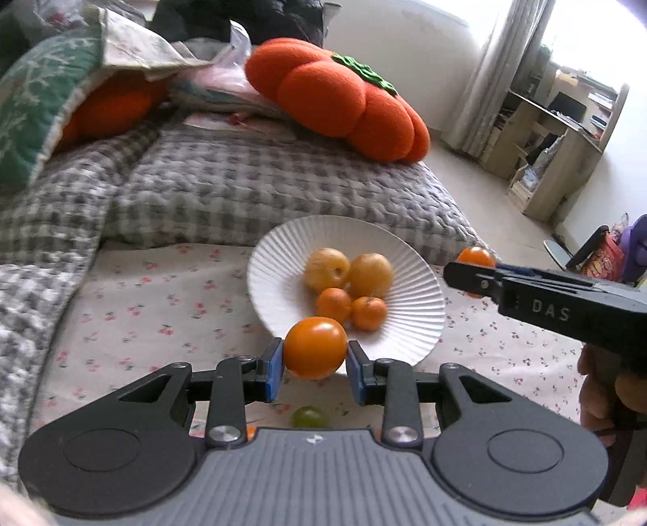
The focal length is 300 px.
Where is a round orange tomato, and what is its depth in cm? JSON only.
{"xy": [315, 344], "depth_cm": 13.9}
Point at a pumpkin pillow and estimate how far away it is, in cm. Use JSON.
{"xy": [331, 94], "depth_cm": 36.3}
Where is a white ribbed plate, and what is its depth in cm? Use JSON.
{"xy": [282, 298], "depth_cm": 29.6}
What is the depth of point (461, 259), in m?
0.196
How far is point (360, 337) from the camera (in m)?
0.296
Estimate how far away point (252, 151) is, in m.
0.405
